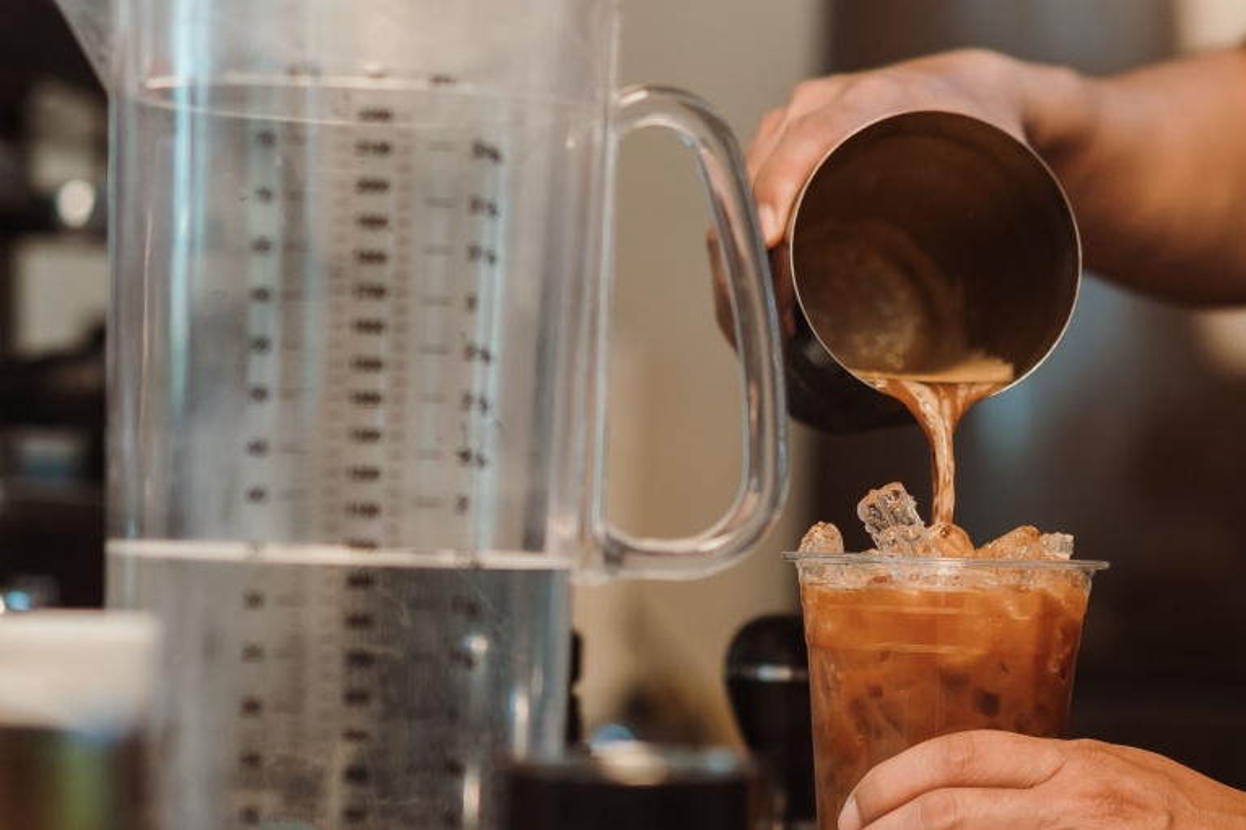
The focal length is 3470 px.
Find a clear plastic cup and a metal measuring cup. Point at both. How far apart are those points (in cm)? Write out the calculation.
Clear plastic cup: at (926, 674), depth ≈ 101.0 cm
Metal measuring cup: at (924, 261), depth ≈ 116.2 cm
Difference in the image plane ≈ 13.3 cm
Depth difference = 116.2 - 101.0 = 15.2 cm
Total distance = √(difference in the image plane² + depth difference²) = √(13.3² + 15.2²) = 20.2 cm
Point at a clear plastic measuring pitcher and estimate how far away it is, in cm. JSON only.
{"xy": [373, 402], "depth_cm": 91.7}
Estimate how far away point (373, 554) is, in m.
0.915
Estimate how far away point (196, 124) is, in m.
0.924
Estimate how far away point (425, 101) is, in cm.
92.3
